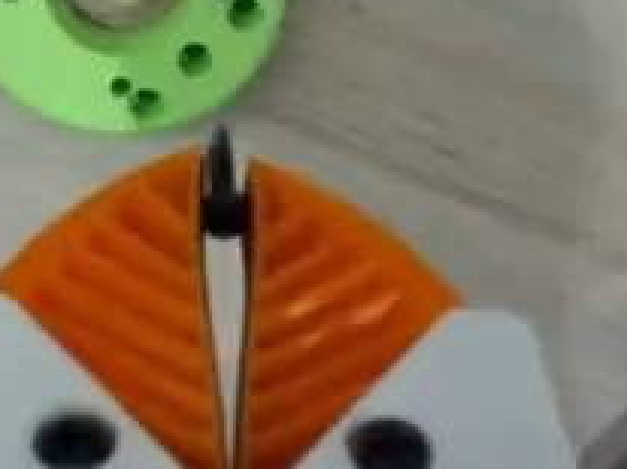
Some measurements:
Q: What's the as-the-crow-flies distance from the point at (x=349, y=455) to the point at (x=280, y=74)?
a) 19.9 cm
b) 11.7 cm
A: a
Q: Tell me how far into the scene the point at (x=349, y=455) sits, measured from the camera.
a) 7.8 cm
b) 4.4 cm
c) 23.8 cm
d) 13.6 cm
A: d
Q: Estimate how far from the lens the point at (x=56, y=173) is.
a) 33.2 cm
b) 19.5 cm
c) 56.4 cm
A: a
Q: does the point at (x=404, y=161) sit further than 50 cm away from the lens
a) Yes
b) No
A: b
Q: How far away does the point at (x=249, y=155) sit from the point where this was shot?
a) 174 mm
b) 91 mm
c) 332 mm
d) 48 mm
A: c
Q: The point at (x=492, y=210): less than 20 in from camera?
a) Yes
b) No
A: a
